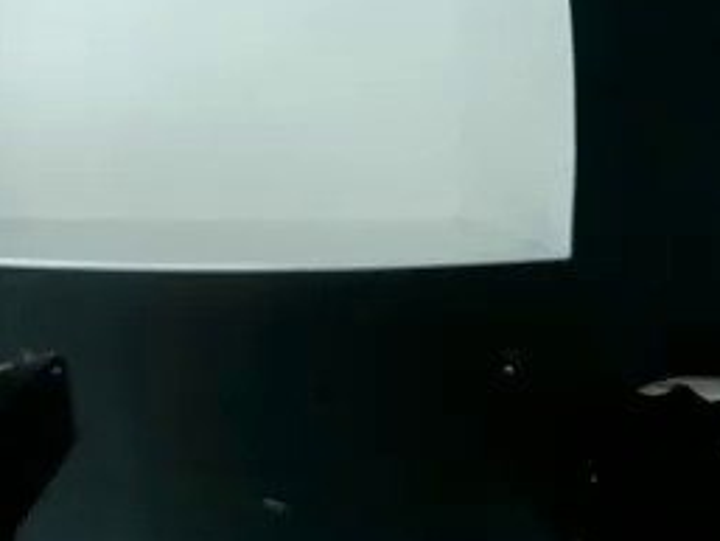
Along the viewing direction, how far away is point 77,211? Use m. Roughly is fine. 0.33 m or so.
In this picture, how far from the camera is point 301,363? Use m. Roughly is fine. Approximately 0.36 m.
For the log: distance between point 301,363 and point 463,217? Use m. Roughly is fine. Close to 0.13 m.
